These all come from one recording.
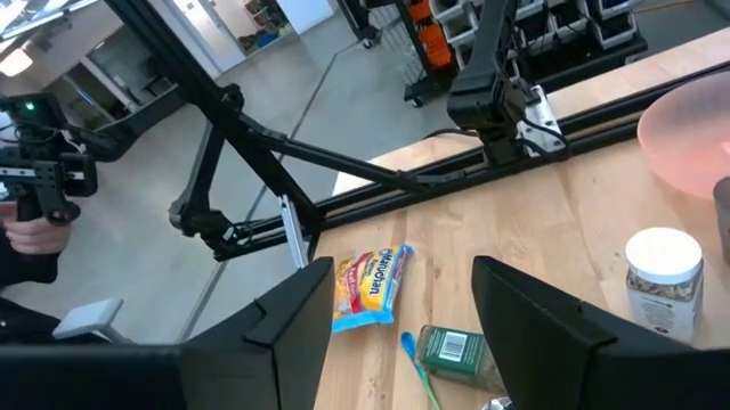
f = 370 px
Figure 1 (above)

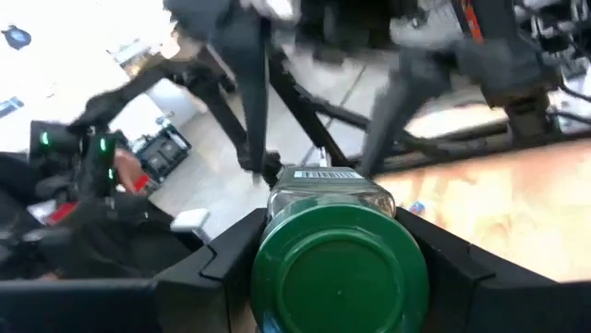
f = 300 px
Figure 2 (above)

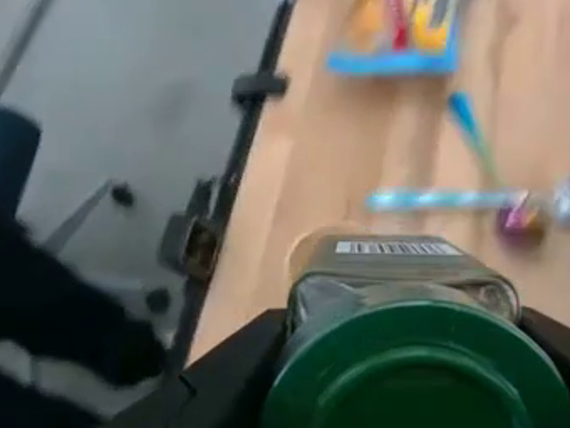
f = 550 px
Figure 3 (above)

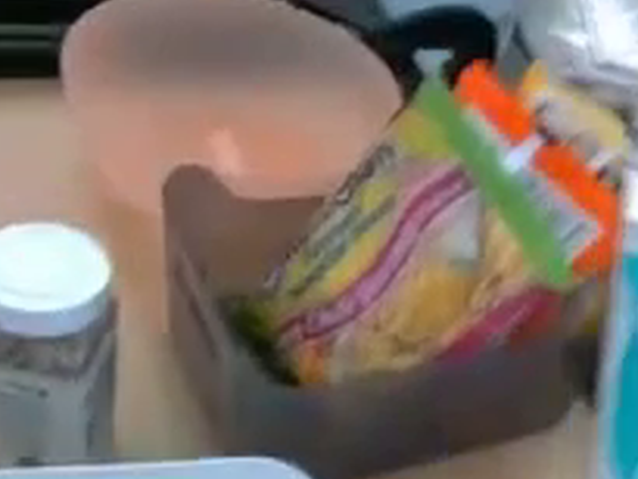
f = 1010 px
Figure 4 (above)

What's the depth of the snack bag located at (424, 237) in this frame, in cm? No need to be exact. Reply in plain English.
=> I'd say 44 cm.
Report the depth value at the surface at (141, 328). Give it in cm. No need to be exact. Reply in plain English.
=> 51 cm or so.
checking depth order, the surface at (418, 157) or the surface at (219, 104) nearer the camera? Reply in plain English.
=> Closer: the surface at (418, 157)
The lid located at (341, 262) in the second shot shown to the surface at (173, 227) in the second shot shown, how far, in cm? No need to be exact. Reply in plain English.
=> 145 cm or so.
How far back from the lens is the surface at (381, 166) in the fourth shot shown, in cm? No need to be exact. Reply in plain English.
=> Roughly 46 cm.
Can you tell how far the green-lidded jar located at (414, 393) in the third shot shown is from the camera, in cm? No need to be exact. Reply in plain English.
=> Depth: 7 cm.
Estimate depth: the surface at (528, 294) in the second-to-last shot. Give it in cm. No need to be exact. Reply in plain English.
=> Maybe 39 cm.
